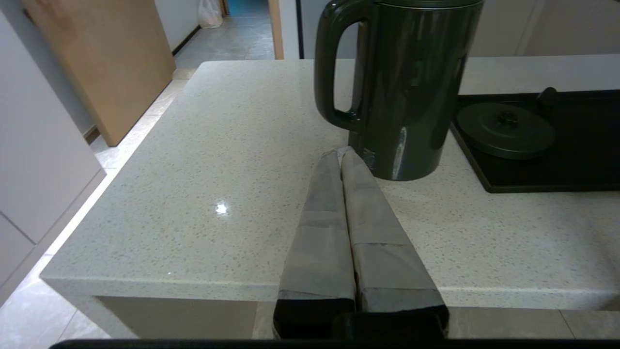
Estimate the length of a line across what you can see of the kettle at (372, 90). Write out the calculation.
Actual size ≈ 17.2 cm
Opposite edges: (314, 90), (458, 90)
Size in the image = 458 - 314 = 144 px
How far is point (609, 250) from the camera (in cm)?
34.8
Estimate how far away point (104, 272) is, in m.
0.350
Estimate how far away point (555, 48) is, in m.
1.449
